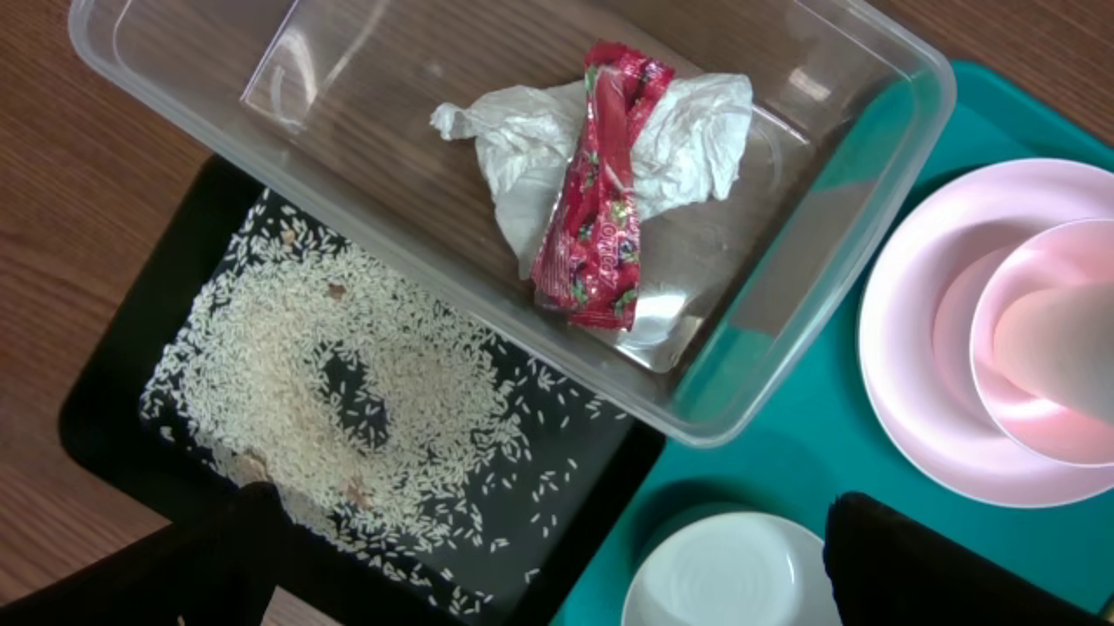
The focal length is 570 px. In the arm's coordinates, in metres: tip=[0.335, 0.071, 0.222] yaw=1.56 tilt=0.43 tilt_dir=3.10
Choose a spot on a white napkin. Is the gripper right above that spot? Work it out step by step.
White napkin: pixel (524, 122)
Going straight down, the gripper lands at: (551, 364)
Offset right in the picture ≈ -0.014 m
Offset up in the picture ≈ 0.118 m
Picture right, in the arm's axes = (cos(yaw), sin(yaw)) = (cos(1.56), sin(1.56)) = (0.011, 1.000)
Picture up, in the arm's axes = (-sin(yaw), cos(yaw)) = (-1.000, 0.011)
Move = offset right × picture right + offset up × picture up = -0.014 × (0.011, 1.000) + 0.118 × (-1.000, 0.011) = (-0.118, -0.013) m
New position = tip + move = (0.335, 0.071) + (-0.118, -0.013) = (0.217, 0.058) m
Distance to move = √((-0.118)² + (-0.013)²) = 0.119 m
Lined up (within 0.02 m)? 0.119 ≥ 0.02, so no
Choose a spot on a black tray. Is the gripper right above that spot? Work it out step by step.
Black tray: pixel (110, 444)
Going straight down, the gripper lands at: (551, 364)
Offset right in the picture ≈ -0.245 m
Offset up in the picture ≈ -0.048 m
Picture right, in the arm's axes = (cos(yaw), sin(yaw)) = (cos(1.56), sin(1.56)) = (0.011, 1.000)
Picture up, in the arm's axes = (-sin(yaw), cos(yaw)) = (-1.000, 0.011)
Move = offset right × picture right + offset up × picture up = -0.245 × (0.011, 1.000) + (-0.048) × (-1.000, 0.011) = (0.045, -0.246) m
New position = tip + move = (0.335, 0.071) + (0.045, -0.246) = (0.380, -0.175) m
Distance to move = √(0.045² + (-0.246)²) = 0.250 m
Lined up (within 0.02 m)? 0.250 ≥ 0.02, so no
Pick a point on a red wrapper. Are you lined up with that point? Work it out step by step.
Red wrapper: pixel (585, 272)
Going straight down, the gripper lands at: (551, 364)
Offset right in the picture ≈ 0.015 m
Offset up in the picture ≈ 0.049 m
Picture right, in the arm's axes = (cos(yaw), sin(yaw)) = (cos(1.56), sin(1.56)) = (0.011, 1.000)
Picture up, in the arm's axes = (-sin(yaw), cos(yaw)) = (-1.000, 0.011)
Move = offset right × picture right + offset up × picture up = 0.015 × (0.011, 1.000) + 0.049 × (-1.000, 0.011) = (-0.049, 0.016) m
New position = tip + move = (0.335, 0.071) + (-0.049, 0.016) = (0.286, 0.087) m
Distance to move = √((-0.049)² + 0.016²) = 0.052 m
Lined up (within 0.02 m)? 0.052 ≥ 0.02, so no
